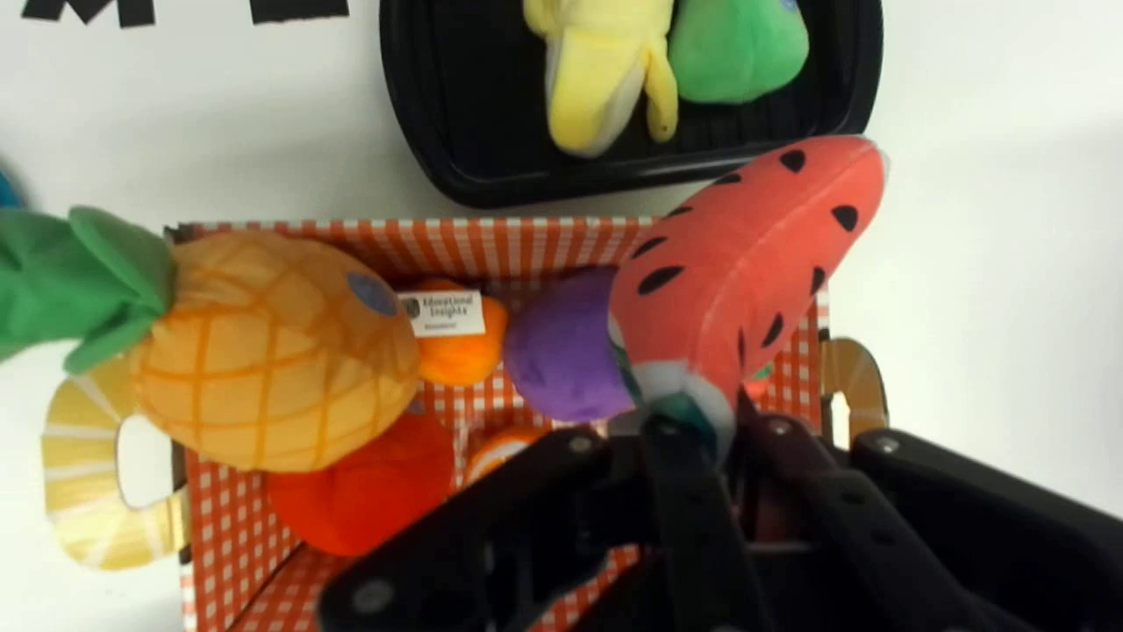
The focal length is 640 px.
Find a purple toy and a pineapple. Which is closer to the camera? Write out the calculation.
Purple toy: pixel (559, 361), depth ≈ 28.8 cm
Pineapple: pixel (255, 323), depth ≈ 20.1 cm
Comparison: 20.1 < 28.8
Closer: pineapple
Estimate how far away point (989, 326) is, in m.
0.38
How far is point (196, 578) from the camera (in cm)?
25.7
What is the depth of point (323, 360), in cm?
21.0
